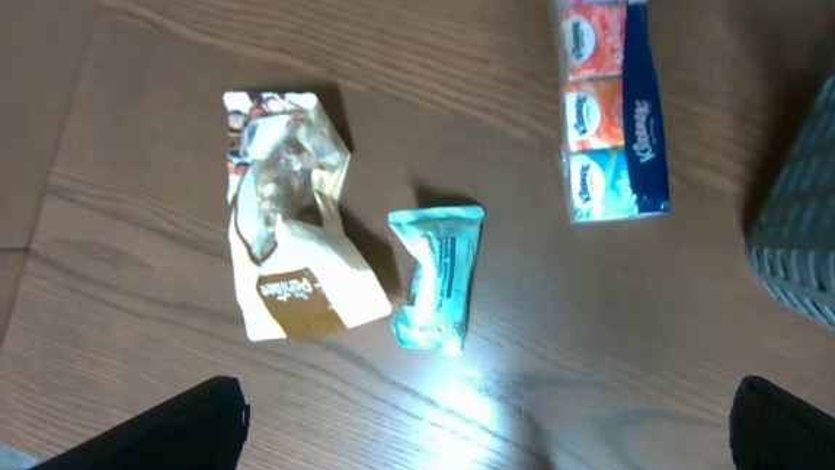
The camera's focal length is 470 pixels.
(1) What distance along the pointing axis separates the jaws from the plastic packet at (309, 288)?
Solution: About 0.264 meters
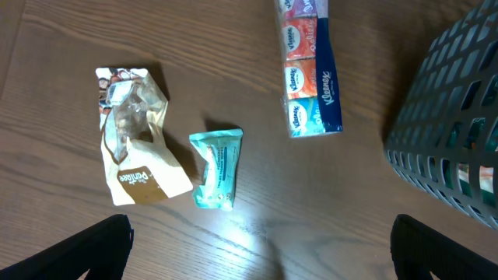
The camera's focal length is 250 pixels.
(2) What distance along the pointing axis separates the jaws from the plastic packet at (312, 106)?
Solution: About 0.260 meters
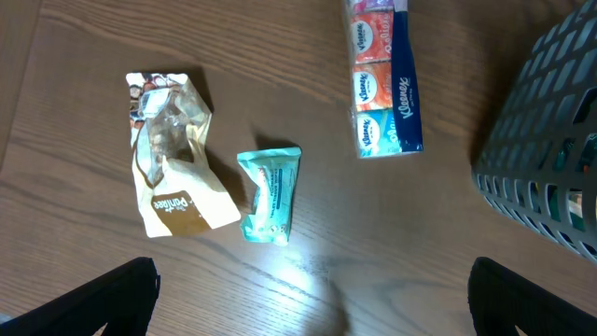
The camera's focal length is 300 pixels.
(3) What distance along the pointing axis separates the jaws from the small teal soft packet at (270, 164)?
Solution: About 0.262 meters
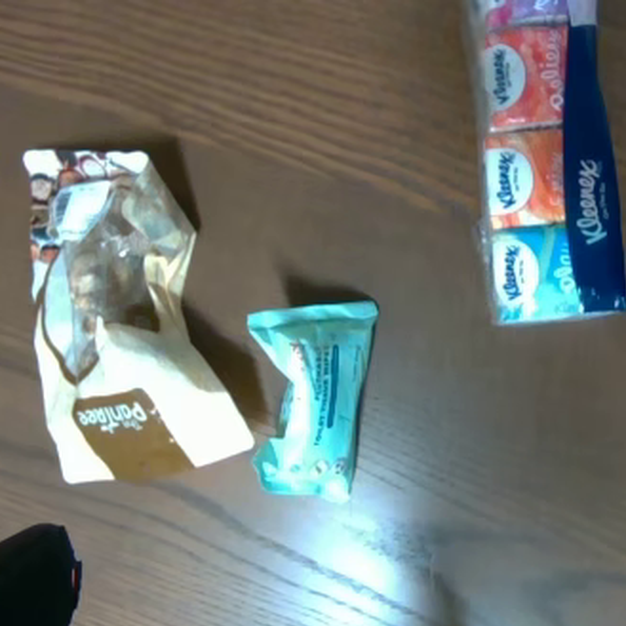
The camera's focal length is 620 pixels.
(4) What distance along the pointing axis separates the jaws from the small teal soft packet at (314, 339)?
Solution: About 0.261 meters
